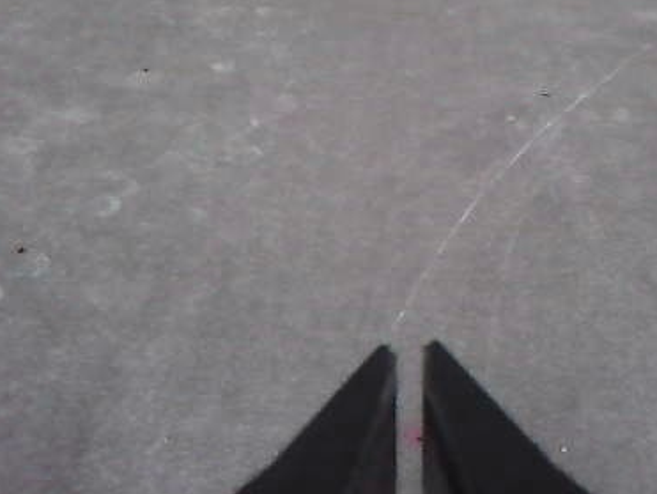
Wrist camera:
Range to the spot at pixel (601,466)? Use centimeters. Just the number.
25.6
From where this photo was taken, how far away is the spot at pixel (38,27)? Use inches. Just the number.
19.0
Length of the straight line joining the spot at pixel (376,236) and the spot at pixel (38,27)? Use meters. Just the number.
0.268
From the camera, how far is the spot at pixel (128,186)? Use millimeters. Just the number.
362
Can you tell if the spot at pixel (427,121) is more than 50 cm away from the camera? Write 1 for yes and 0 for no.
0
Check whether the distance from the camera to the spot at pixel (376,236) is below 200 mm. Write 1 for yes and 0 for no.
0
